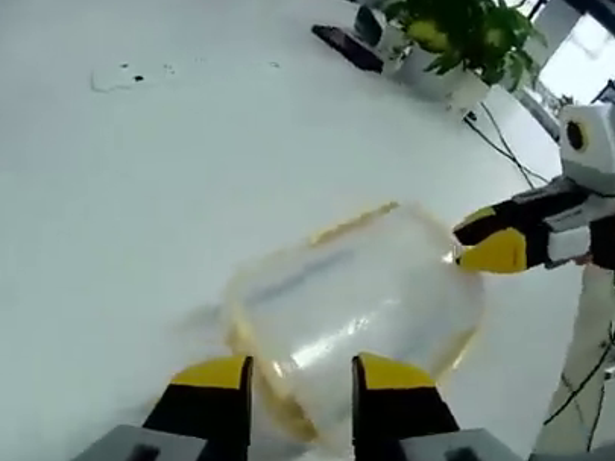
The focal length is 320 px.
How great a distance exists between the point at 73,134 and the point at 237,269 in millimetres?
199

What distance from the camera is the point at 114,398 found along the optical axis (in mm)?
146

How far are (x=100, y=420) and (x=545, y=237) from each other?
29.7cm

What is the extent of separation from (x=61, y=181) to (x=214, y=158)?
14.1 centimetres

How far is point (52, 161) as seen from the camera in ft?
0.672

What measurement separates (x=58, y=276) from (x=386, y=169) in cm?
35.8

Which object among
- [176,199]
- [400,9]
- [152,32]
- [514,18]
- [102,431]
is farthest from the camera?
[400,9]

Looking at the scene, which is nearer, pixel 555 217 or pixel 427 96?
pixel 555 217

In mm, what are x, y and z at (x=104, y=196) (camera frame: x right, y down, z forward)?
(-158, -24, 213)

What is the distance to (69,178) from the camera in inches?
8.11

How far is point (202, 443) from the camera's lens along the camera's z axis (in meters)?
0.064

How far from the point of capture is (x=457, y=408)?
0.230 m

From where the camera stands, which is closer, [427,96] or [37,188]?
[37,188]

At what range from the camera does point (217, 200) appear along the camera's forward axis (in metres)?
0.257

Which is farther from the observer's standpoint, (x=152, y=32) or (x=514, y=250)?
(x=152, y=32)

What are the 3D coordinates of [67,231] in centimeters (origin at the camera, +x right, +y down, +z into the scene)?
(-17.3, 0.4, 18.5)

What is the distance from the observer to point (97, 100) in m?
0.259

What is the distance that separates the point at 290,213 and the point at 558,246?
21.6 cm

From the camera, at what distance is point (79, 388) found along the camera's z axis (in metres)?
0.138

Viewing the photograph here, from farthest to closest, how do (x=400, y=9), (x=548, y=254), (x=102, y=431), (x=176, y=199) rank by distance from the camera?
1. (x=400, y=9)
2. (x=176, y=199)
3. (x=548, y=254)
4. (x=102, y=431)

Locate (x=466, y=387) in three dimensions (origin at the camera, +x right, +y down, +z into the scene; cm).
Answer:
(14.7, 14.8, 24.6)

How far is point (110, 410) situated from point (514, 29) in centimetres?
75.1

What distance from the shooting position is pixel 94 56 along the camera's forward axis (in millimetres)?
293
